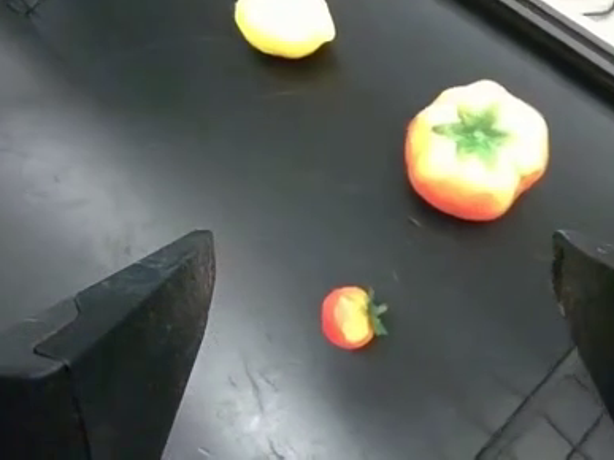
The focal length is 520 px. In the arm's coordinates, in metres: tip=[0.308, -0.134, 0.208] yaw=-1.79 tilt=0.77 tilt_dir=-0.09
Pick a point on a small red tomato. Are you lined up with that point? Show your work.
Small red tomato: at (349, 318)
Spot straight below the gripper: (408, 348)
Offset right in the picture ≈ -0.032 m
Offset up in the picture ≈ 0.013 m
Picture right, in the arm's axes = (cos(yaw), sin(yaw)) = (cos(-1.79), sin(-1.79)) = (-0.217, -0.976)
Picture up, in the arm's axes = (-sin(yaw), cos(yaw)) = (0.976, -0.217)
Move = offset right * picture right + offset up * picture up = -0.032 * (-0.217, -0.976) + 0.013 * (0.976, -0.217) = (0.020, 0.028) m
Target = tip + move = (0.308, -0.134) + (0.020, 0.028) = (0.328, -0.106) m
Length of the move = sqrt(0.020^2 + 0.028^2) = 0.034 m
Lined up (within 0.02 m)? 0.034 >= 0.02, so no
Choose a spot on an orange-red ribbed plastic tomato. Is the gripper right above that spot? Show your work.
Orange-red ribbed plastic tomato: at (478, 149)
Spot straight below the gripper: (408, 348)
Offset right in the picture ≈ 0.041 m
Offset up in the picture ≈ 0.097 m
Picture right, in the arm's axes = (cos(yaw), sin(yaw)) = (cos(-1.79), sin(-1.79)) = (-0.217, -0.976)
Picture up, in the arm's axes = (-sin(yaw), cos(yaw)) = (0.976, -0.217)
Move = offset right * picture right + offset up * picture up = 0.041 * (-0.217, -0.976) + 0.097 * (0.976, -0.217) = (0.086, -0.061) m
Target = tip + move = (0.308, -0.134) + (0.086, -0.061) = (0.394, -0.195) m
Length of the move = sqrt(0.086^2 + (-0.061)^2) = 0.105 m
Lined up (within 0.02 m)? 0.105 >= 0.02, so no
